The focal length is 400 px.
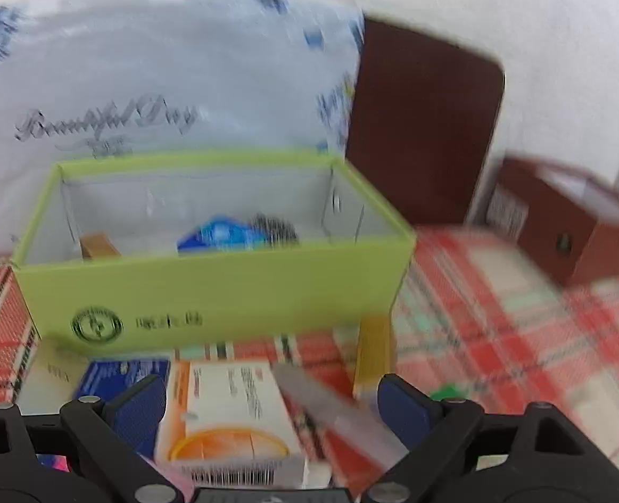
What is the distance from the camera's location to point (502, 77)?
42.6 cm

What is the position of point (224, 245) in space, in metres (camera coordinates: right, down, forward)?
(-0.065, -0.005, 0.299)

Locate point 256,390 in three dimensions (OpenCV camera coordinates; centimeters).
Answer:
(-2.9, 7.8, 20.9)

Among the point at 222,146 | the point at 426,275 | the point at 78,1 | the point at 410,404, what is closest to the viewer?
the point at 410,404

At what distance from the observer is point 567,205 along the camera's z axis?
16.41 inches

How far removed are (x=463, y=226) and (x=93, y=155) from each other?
47.6 centimetres

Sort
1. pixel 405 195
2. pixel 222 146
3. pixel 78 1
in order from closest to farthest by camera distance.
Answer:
pixel 78 1, pixel 222 146, pixel 405 195

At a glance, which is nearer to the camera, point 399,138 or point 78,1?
point 78,1

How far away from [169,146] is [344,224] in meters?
0.186

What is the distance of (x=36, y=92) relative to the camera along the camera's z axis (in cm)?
27.0

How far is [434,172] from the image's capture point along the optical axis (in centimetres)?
47.0

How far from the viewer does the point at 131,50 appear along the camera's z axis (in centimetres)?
28.6

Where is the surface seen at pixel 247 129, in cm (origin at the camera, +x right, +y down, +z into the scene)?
(-5.7, -11.8, 36.6)

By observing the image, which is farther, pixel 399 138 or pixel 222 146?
pixel 399 138

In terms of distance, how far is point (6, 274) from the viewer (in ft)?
0.986

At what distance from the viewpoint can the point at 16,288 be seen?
0.949 ft

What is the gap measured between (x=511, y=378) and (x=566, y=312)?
6.57 inches

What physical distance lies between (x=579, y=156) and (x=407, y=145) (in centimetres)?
41.9

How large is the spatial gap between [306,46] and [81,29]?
205mm

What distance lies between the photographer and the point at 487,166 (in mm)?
526

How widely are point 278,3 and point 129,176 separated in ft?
0.698

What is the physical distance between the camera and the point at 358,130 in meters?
0.408
